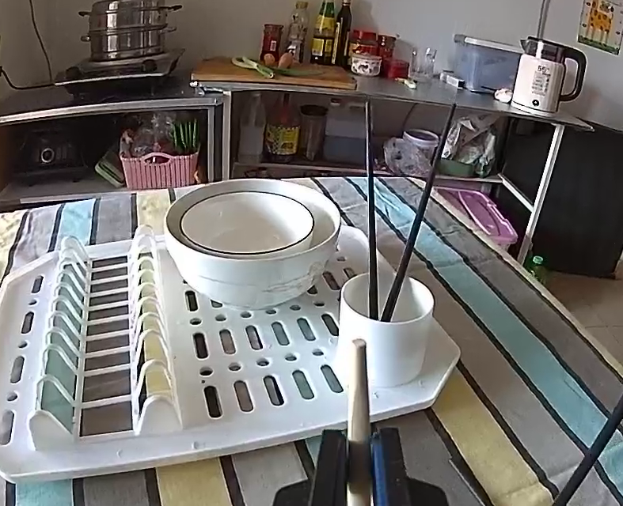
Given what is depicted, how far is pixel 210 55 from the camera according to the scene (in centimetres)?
155.8

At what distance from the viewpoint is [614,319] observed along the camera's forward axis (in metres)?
1.67

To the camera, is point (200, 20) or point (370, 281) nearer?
point (370, 281)

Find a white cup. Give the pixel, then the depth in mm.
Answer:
(385, 340), 325 mm

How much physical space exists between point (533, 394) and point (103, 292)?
39.7cm

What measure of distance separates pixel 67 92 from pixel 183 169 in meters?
0.45

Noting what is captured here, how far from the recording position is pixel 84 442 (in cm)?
28.0

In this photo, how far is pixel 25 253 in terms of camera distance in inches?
19.50

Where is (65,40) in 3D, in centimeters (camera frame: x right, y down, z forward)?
(-86.8, -76.7, 144.1)

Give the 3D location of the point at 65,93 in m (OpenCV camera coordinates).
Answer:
(-0.727, -0.487, 1.256)

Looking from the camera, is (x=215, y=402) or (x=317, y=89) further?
(x=317, y=89)

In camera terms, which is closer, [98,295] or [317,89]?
[98,295]

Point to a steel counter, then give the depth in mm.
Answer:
(419,96), 1297 mm

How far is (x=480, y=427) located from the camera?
1.081 ft

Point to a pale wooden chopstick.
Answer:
[356, 408]

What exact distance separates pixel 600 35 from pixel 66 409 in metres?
2.13

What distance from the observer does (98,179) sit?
1358mm

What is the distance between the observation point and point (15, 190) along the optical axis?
1.29 m

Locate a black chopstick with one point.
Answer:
(609, 431)

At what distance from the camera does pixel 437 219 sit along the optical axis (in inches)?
24.76

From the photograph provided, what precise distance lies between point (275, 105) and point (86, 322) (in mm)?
1289

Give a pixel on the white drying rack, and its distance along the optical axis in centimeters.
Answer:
[220,398], 33.2 centimeters
